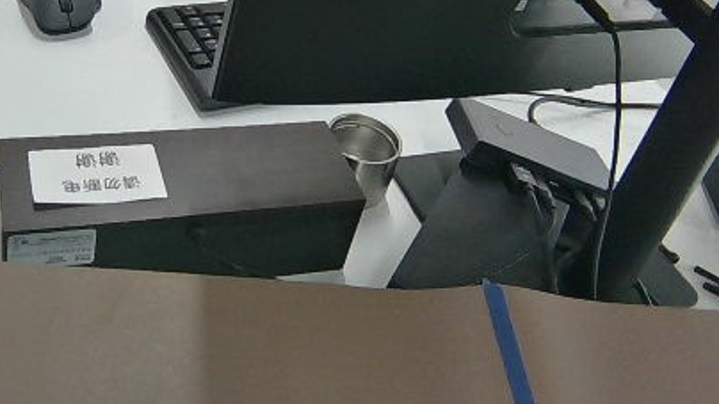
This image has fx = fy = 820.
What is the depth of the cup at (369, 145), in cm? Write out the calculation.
Actual size: about 5.9 cm
Edge pixels: (355, 114), (387, 182)
Size in pixels = sqrt((387 - 355)^2 + (182 - 114)^2) = 75 px
Depth = focal length * actual size / size in pixels = 820 * 5.9 / 75 = 64.5 cm
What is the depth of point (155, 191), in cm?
50.7
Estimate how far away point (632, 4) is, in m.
0.517
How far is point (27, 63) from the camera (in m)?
0.697
